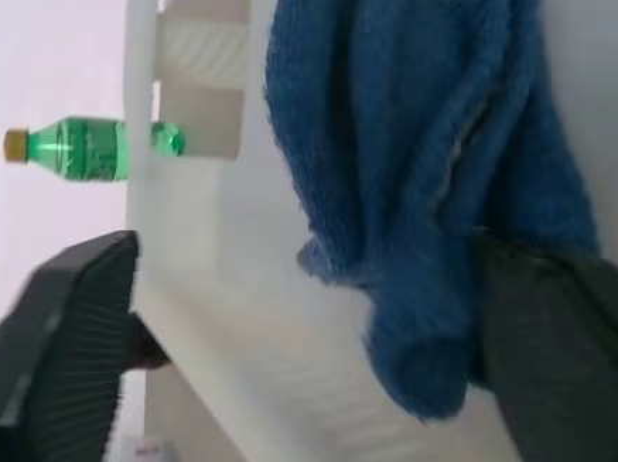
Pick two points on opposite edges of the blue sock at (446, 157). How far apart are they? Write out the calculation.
Real span ~ 5.0 cm
Endpoints: (295, 189), (563, 134)
Apparent span = sqrt((563 - 295)**2 + (189 - 134)**2) = 274 px
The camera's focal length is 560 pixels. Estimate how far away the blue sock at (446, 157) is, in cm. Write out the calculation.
Depth = focal length * real span / apparent span = 560 * 5.0 / 274 = 10.2 cm
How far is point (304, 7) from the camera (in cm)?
9.4
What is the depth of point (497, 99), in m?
0.102
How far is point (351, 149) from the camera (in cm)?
9.8
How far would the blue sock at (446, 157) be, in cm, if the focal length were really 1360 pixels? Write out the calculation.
Depth = focal length * real span / apparent span = 1360 * 5.0 / 274 = 24.8 cm
